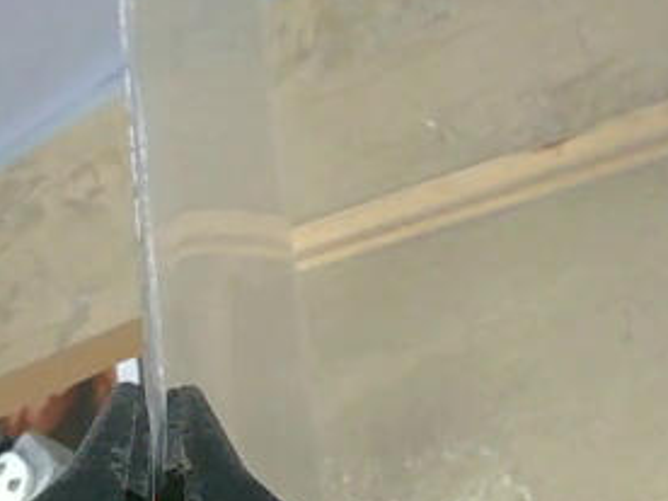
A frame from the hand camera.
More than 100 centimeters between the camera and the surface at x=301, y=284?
No.

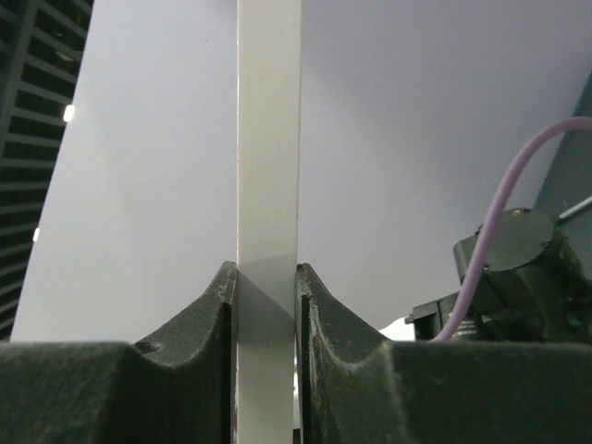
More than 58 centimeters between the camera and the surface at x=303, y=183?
Yes.

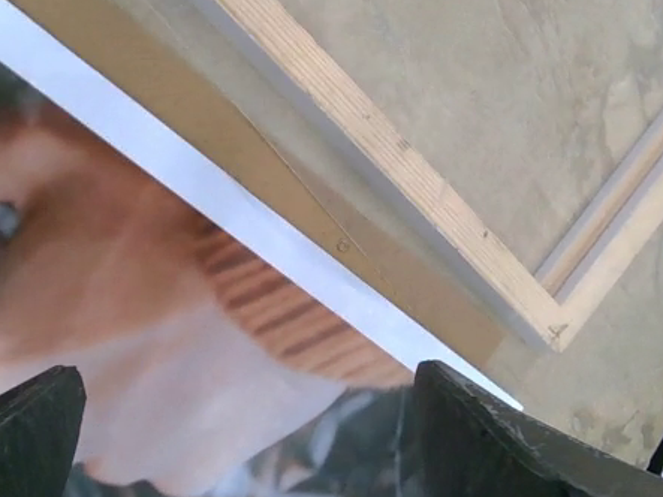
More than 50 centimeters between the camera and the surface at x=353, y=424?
No.

